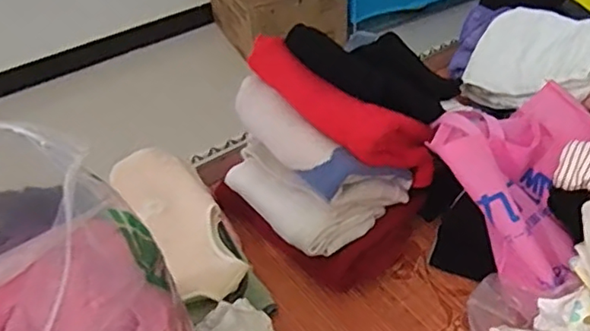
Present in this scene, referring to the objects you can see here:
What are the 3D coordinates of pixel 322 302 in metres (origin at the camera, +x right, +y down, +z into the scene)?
(0.046, 0.222, 0.951)

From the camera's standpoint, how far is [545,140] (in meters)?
0.89

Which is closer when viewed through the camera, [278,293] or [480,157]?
[480,157]

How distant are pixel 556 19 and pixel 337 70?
0.48m

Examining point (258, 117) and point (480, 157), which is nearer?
point (480, 157)

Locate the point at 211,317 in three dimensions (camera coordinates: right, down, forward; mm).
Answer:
(-111, 212, 842)

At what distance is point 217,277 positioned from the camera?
865 mm

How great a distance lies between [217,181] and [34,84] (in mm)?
1195

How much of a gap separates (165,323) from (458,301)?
55.2 cm

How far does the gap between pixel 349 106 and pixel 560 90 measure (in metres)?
0.39

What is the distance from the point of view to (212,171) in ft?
3.78

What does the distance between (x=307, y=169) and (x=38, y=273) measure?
0.41 m

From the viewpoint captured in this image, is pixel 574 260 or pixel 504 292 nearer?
pixel 574 260

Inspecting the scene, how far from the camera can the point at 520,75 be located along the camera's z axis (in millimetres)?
1137

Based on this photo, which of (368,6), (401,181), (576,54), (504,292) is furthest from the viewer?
(368,6)

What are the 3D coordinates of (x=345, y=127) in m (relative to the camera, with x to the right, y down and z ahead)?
(0.075, -0.054, 0.854)

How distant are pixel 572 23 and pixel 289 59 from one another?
609mm

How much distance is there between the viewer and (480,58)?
1205 millimetres

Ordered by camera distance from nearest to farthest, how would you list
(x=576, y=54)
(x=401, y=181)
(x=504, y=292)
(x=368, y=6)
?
(x=504, y=292)
(x=401, y=181)
(x=576, y=54)
(x=368, y=6)

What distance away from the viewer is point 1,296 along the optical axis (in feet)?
1.68

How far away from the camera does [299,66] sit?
0.90 metres

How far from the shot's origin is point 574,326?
0.70 metres

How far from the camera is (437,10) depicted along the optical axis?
91.39 inches
